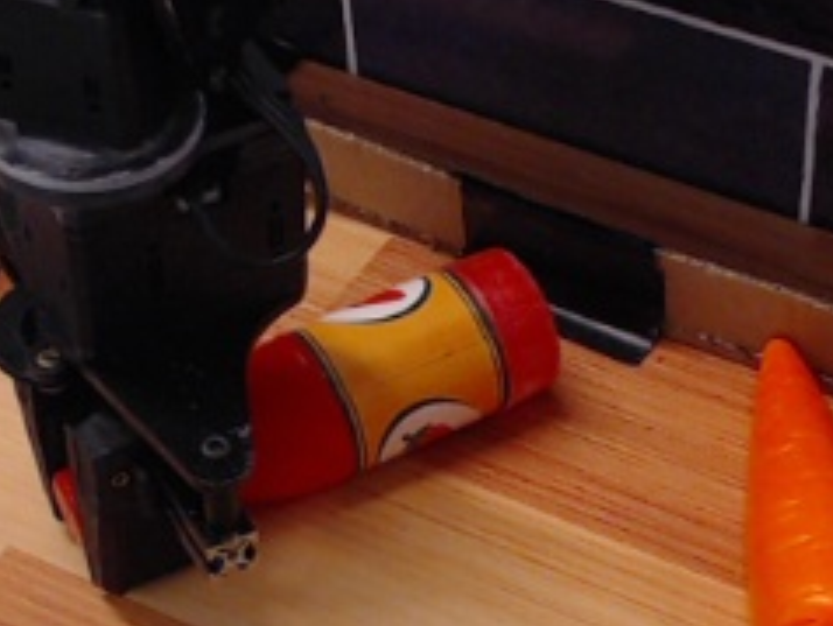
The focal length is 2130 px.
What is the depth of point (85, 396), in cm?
43.5
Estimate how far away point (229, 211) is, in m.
0.381
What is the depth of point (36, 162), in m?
0.356
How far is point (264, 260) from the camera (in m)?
0.394
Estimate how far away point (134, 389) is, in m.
0.383
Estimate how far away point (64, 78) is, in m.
0.348
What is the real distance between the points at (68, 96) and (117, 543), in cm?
9.6
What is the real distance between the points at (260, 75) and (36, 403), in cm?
8.9
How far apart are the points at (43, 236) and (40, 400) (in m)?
0.057
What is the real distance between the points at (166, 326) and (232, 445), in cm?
3.1
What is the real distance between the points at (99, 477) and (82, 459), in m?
0.008
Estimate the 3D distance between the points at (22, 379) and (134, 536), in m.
0.038
